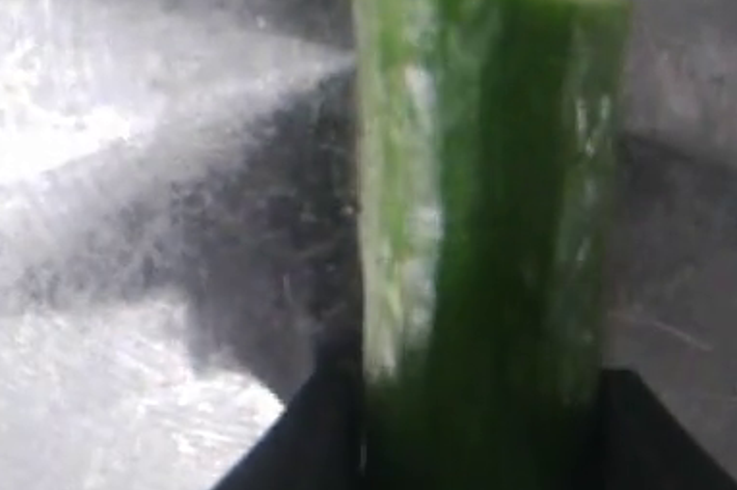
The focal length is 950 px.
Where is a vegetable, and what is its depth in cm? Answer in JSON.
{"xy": [491, 45], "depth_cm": 8.7}
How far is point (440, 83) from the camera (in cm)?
8.9
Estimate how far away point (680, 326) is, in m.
0.12
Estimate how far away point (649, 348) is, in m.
0.12
